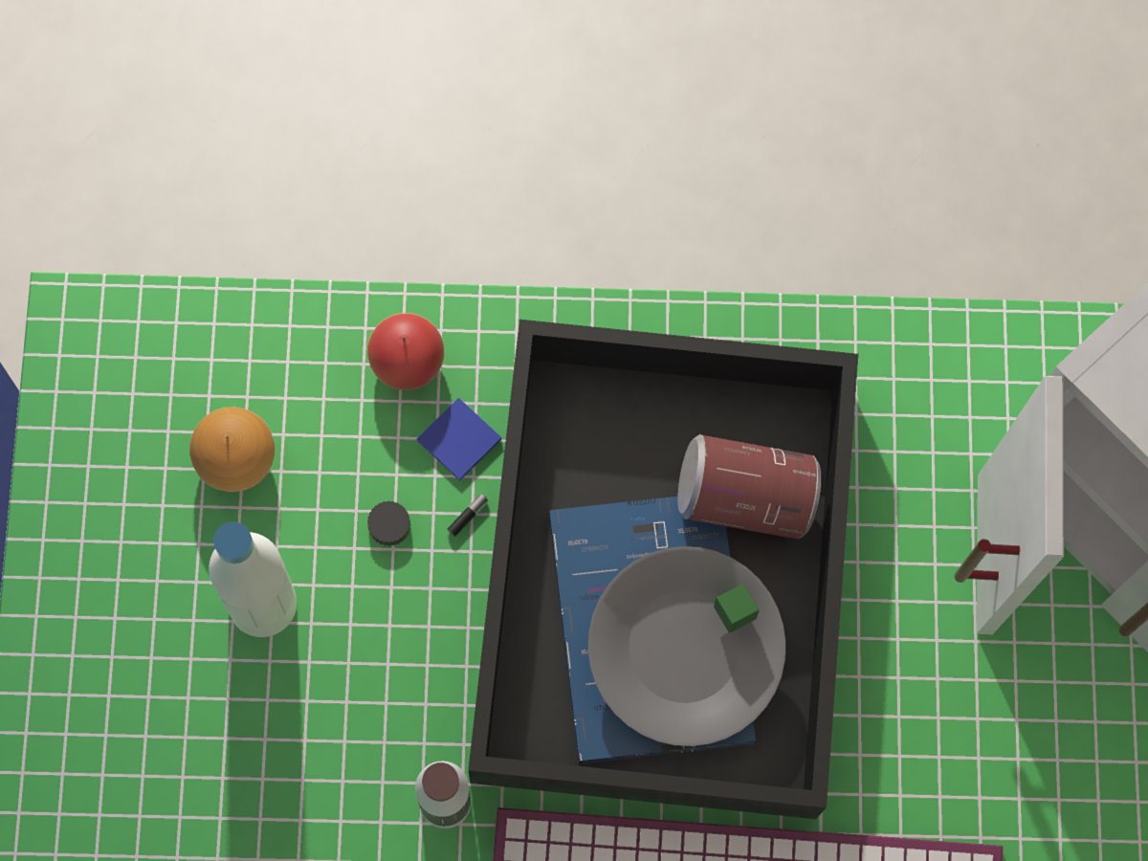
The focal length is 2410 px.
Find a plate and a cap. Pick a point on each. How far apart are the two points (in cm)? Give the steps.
Plate: pixel (684, 648), depth: about 208.1 cm
Cap: pixel (388, 523), depth: about 212.9 cm
Offset in the image plane: about 27.9 cm
Depth offset = 212.9 - 208.1 = 4.8 cm
Total distance = sqrt(offset in the image plane^2 + depth offset^2) = sqrt(27.9^2 + 4.8^2) = 28.3 cm
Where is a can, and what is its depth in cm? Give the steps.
Position in the image: (749, 487)
Opposite edges: (680, 474), (818, 499)
Size in the image = sqrt((818 - 680)^2 + (499 - 474)^2) = 140 px
Real size: about 12.2 cm
Depth = focal length * real size / size in the image = 2410 * 12.2 / 140 = 210.0 cm
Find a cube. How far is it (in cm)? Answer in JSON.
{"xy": [736, 607], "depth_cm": 205.0}
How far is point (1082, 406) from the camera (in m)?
2.025
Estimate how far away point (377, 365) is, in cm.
213.7
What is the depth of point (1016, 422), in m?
1.995
